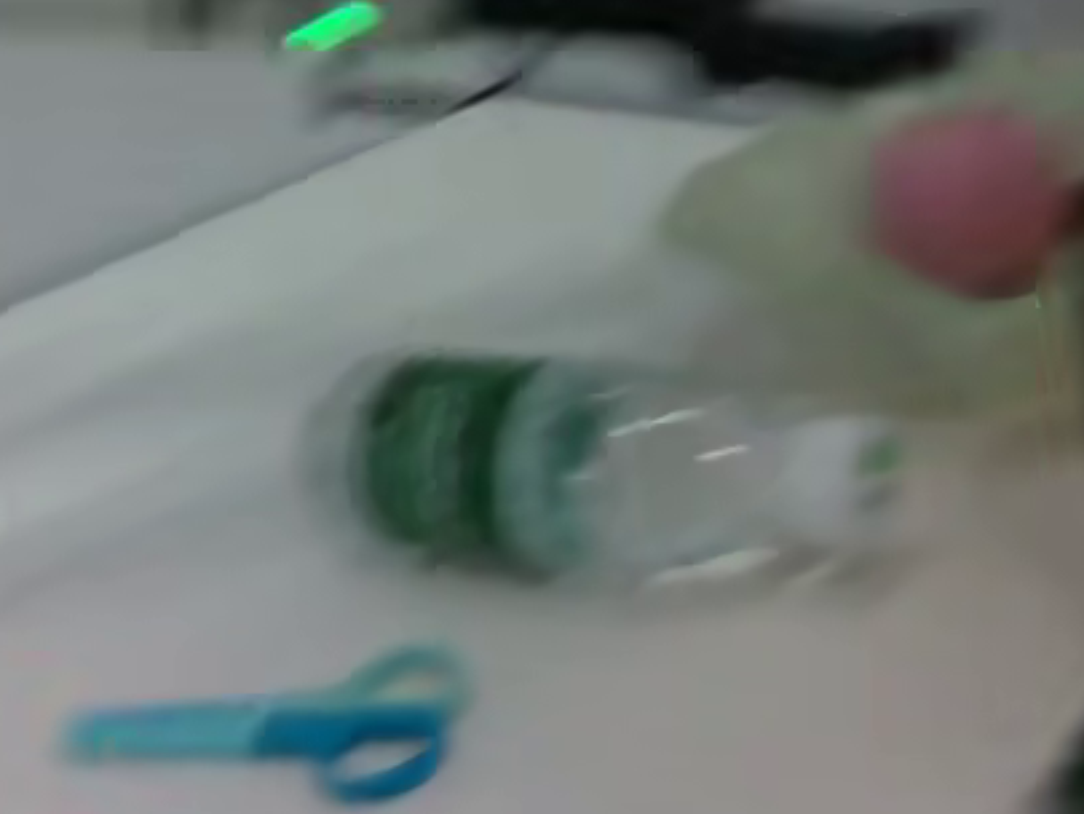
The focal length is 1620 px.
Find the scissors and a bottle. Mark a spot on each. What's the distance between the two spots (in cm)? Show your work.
Scissors: at (408, 694), depth ≈ 44.2 cm
Bottle: at (520, 467), depth ≈ 45.5 cm
Gap across the image ≈ 6.7 cm
Depth gap = 45.5 - 44.2 = 1.3 cm
Straight-line distance = √(gap across the image² + depth gap²) = √(6.7² + 1.3²) = 6.8 cm
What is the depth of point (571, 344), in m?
0.639
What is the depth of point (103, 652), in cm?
51.9
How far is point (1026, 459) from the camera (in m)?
0.468
